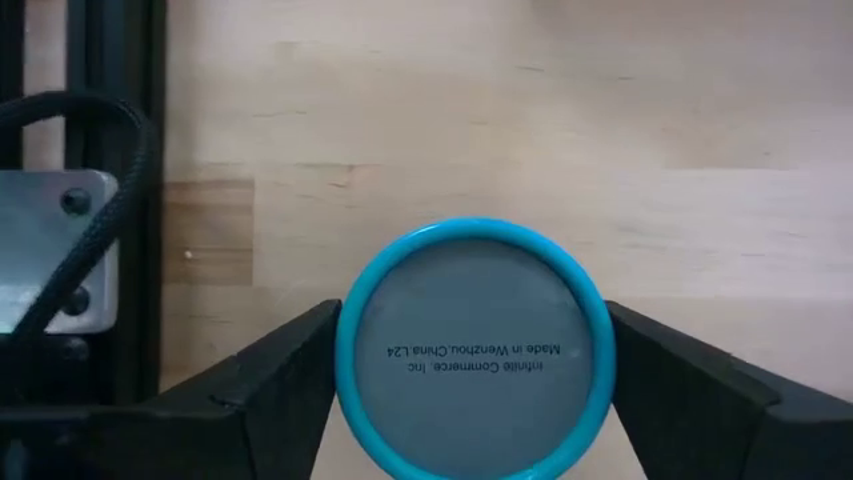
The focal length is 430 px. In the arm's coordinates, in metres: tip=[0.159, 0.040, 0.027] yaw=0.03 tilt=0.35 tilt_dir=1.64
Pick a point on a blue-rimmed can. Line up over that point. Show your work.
Blue-rimmed can: pixel (469, 350)
Going straight down, the gripper lands at: (470, 319)
Error right in the picture: about -0.001 m
Error up in the picture: about -0.004 m
Picture right, in the arm's axes = (cos(yaw), sin(yaw)) = (cos(0.03), sin(0.03)) = (1.000, 0.030)
Picture up, in the arm's axes = (-sin(yaw), cos(yaw)) = (-0.030, 1.000)
Move = error right * picture right + error up * picture up = -0.001 * (1.000, 0.030) + (-0.004) * (-0.030, 1.000) = (-0.001, -0.004) m
New position = tip + move = (0.159, 0.040) + (-0.001, -0.004) = (0.158, 0.036) m
Distance to move = sqrt((-0.001)^2 + (-0.004)^2) = 0.004 m
Lined up before moving (within 0.02 m)? 0.004 < 0.02, so yes
